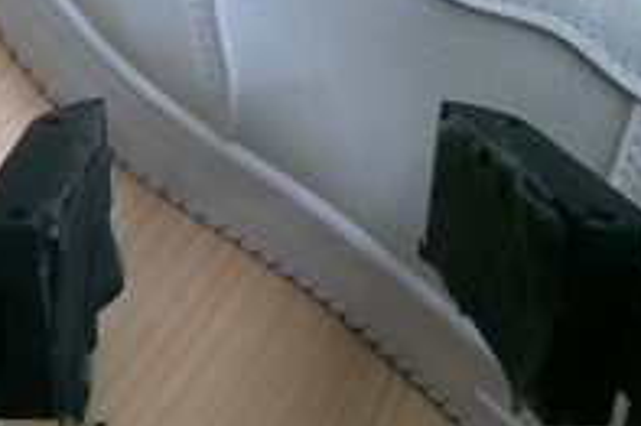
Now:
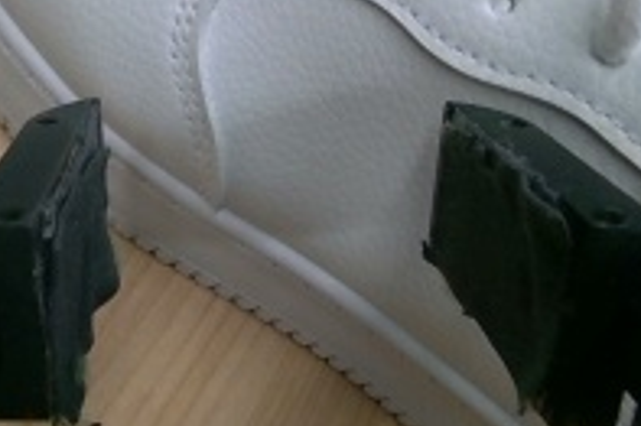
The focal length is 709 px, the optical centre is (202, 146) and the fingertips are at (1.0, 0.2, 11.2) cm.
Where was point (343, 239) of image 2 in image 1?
[344, 169]
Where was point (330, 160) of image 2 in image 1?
[334, 92]
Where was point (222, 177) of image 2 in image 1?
[233, 109]
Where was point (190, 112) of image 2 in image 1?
[205, 44]
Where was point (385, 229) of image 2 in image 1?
[384, 158]
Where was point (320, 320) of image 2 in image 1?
[322, 257]
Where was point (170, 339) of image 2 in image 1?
[178, 275]
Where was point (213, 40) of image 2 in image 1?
out of view
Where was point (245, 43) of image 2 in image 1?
out of view
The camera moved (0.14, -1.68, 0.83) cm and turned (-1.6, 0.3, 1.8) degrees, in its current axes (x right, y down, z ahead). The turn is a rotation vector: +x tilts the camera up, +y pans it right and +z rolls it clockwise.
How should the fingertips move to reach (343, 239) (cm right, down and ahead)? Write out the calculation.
Same point in image 1: (344, 169)
Lens distortion: small
With the camera's turn undone = (344, 169) rotated by (1.6, -0.3, -1.8) degrees = (340, 145)
Shift in y = 145 − 239 = -94 px
Pixels from centre = 145 − 146 = -1 px
Depth = (focal length × move down − pixels from centre × move ahead) ÷ shift = (709 × (-1.68) − (-1) × 0.83) ÷ (-94) = (-1191.12 − (-0.83)) ÷ (-94) = -1190.29 ÷ (-94) = 12.7 cm
Right of the camera = (x − centre x) × depth ÷ focal length = (343 − 202) × 12.7 ÷ 709 = 2.5 cm
Down from the camera = (y − centre y) × depth ÷ focal length = (239 − 146) × 12.7 ÷ 709 = 1.7 cm
From the fingertips = (right, down, depth) − fingertips = (2.5, 1.7, 12.7) − (1.0, 0.2, 11.2) = (1.5, 1.5, 1.5) cm
Would closing now pinch that exact spot? no
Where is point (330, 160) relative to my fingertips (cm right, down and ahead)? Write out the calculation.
Same point in image 1: (334, 92)
Lens distortion: small
With the camera's turn undone = (334, 92) rotated by (1.6, -0.3, -1.8) degrees = (328, 68)
Shift in y = 68 − 160 = -92 px
Pixels from centre = 68 − 146 = -78 px
Depth = (focal length × move down − pixels from centre × move ahead) ÷ shift = (709 × (-1.68) − (-78) × 0.83) ÷ (-92) = (-1191.12 − (-64.74)) ÷ (-92) = -1126.38 ÷ (-92) = 12.2 cm
Right of the camera = (x − centre x) × depth ÷ focal length = (330 − 202) × 12.2 ÷ 709 = 2.2 cm
Down from the camera = (y − centre y) × depth ÷ focal length = (160 − 146) × 12.2 ÷ 709 = 0.2 cm
From the fingertips = (right, down, depth) − fingertips = (2.2, 0.2, 12.2) − (1.0, 0.2, 11.2) = (1.2, 0.0, 1.0) cm
Would closing now pinch that exact spot? maybe
